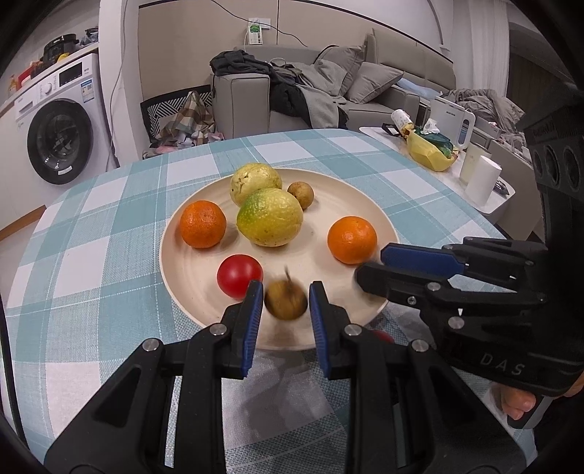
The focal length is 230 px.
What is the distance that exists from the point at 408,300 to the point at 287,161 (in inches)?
12.83

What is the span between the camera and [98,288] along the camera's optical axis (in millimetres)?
166

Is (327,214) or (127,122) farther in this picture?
(127,122)

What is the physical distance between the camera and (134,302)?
0.165 meters

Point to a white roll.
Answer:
[482,179]

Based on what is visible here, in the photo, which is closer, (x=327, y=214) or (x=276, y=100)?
(x=327, y=214)

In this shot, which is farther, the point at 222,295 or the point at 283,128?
the point at 283,128

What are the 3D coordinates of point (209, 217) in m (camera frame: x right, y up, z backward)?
(-0.069, 0.011, -0.195)

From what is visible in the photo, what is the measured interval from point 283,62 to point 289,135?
4.284 feet

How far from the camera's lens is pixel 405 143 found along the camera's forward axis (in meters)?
0.804

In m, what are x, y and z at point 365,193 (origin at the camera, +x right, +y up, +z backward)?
(0.115, 0.054, -0.310)

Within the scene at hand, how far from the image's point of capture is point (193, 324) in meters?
0.159

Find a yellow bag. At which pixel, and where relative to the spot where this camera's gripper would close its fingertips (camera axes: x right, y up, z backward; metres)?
(429,155), offset (0.463, 0.277, -0.460)

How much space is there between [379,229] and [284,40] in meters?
1.988

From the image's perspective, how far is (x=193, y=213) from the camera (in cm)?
19.2

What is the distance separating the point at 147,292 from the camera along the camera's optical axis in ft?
0.573

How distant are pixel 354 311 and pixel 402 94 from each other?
186.8 centimetres

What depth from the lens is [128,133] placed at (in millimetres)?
1025

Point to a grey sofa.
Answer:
(374, 115)

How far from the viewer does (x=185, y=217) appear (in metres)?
0.191
